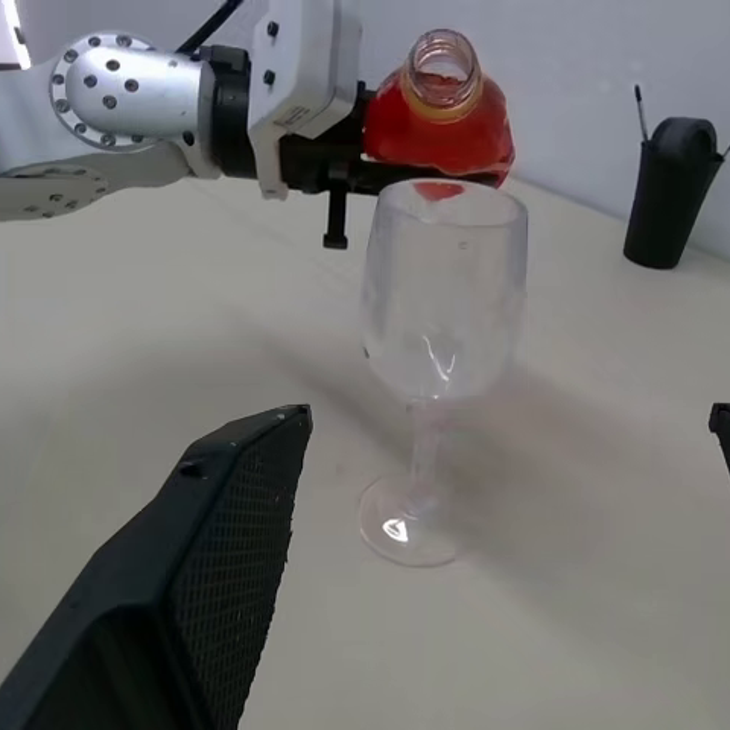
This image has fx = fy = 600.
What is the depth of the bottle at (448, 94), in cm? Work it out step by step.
Real size ≈ 5.4 cm
Edge pixels: (433, 166), (461, 35)
Size in pixels = √((461 - 433)² + (166 - 35)²) = 134 px
Distance = focal length · real size / size in pixels = 600 · 5.4 / 134 = 24.2 cm
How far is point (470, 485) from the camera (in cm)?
35.2
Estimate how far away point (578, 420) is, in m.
0.411
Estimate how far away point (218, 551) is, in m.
0.067
